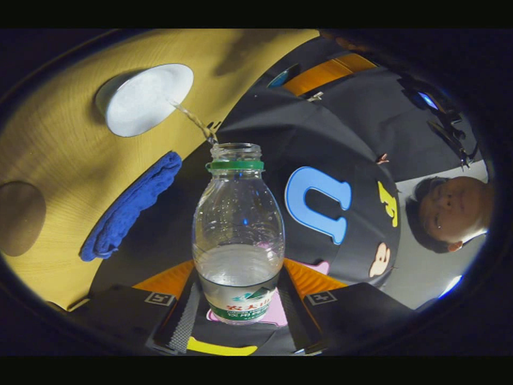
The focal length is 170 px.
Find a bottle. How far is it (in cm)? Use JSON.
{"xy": [239, 234], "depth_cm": 10.0}
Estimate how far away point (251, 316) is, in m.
0.113
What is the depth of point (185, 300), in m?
0.080
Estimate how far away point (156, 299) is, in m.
0.069
